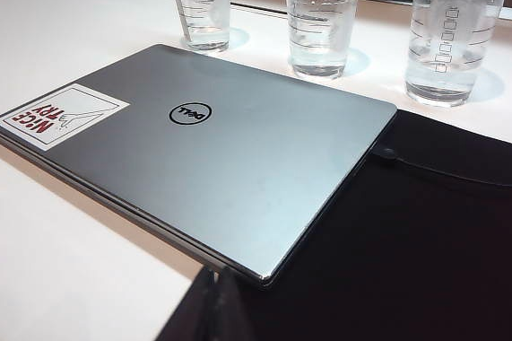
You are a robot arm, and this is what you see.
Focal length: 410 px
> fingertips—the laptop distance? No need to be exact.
Approximately 25 centimetres.
